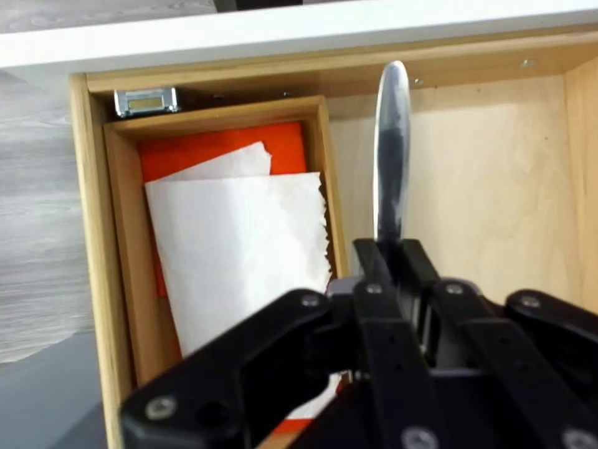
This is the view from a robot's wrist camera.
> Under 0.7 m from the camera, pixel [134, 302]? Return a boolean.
true
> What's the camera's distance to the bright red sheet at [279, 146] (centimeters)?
~35.9 cm
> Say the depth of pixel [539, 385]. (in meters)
~0.083 m
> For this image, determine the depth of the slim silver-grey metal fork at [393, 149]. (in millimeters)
~160 mm
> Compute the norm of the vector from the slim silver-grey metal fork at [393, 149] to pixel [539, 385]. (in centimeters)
~9.6 cm
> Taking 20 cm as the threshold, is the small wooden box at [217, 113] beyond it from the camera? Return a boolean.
true
